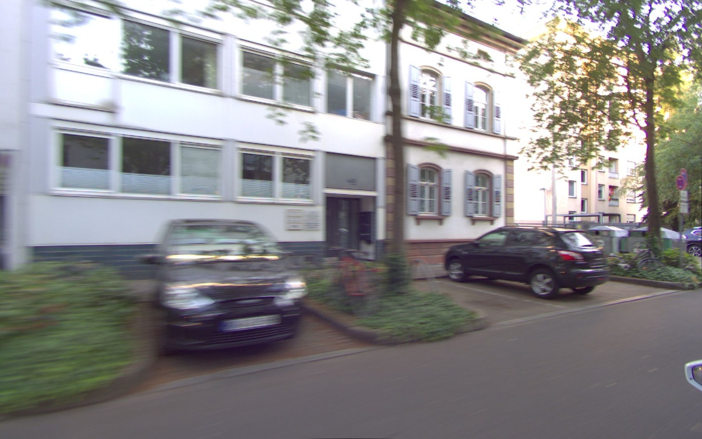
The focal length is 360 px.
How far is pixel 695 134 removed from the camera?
62.1 feet

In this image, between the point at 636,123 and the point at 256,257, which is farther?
the point at 636,123

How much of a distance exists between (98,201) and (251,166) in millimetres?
7327

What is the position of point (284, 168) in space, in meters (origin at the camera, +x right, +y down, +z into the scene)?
(-2.70, -1.99, 13.97)

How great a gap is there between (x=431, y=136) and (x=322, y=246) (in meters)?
6.00

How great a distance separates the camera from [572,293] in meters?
8.38

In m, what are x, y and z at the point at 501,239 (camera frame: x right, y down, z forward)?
(3.79, 0.43, 9.23)

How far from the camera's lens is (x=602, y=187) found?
122ft

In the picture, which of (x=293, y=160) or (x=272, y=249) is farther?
(x=293, y=160)

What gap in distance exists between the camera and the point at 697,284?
1003cm

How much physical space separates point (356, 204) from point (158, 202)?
6728 millimetres

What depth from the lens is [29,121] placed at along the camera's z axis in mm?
8011

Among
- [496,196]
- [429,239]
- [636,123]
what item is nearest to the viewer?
[636,123]

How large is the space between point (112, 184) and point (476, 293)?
915 cm

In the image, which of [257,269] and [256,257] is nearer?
[257,269]

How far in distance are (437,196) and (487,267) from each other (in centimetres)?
526

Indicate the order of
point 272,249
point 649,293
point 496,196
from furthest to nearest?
point 496,196
point 649,293
point 272,249

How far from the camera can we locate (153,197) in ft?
30.3

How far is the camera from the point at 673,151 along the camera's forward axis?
18.4 meters

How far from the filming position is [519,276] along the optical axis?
877 cm

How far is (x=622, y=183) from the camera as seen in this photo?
3442 cm

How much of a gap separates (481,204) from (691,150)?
12283 millimetres

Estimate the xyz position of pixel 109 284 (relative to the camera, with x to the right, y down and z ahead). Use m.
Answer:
(-4.03, 0.99, 5.95)
